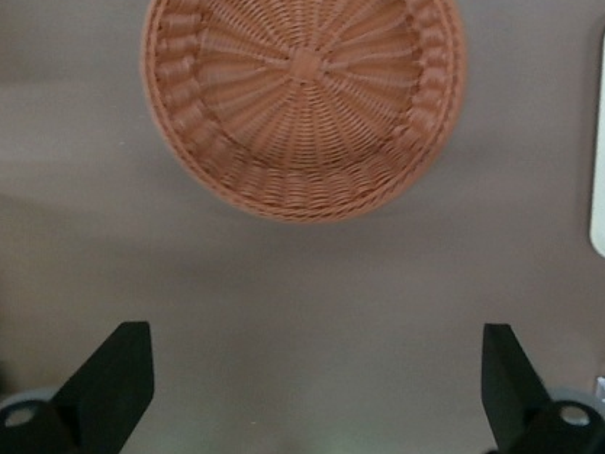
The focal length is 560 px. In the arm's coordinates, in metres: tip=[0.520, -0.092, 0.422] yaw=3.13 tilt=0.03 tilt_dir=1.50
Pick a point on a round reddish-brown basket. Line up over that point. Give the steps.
Round reddish-brown basket: pixel (306, 55)
Going straight down, the gripper lands at: (349, 123)
Error right in the picture ≈ -0.041 m
Error up in the picture ≈ 0.068 m
Picture right, in the arm's axes = (cos(yaw), sin(yaw)) = (cos(3.13), sin(3.13)) = (-1.000, 0.012)
Picture up, in the arm's axes = (-sin(yaw), cos(yaw)) = (-0.012, -1.000)
Move = error right × picture right + error up × picture up = -0.041 × (-1.000, 0.012) + 0.068 × (-0.012, -1.000) = (0.040, -0.068) m
Target = tip + move = (0.520, -0.092) + (0.040, -0.068) = (0.560, -0.160) m
Length of the move = √(0.040² + (-0.068)²) = 0.079 m
Lined up before moving (within 0.02 m)? 0.079 ≥ 0.02, so no
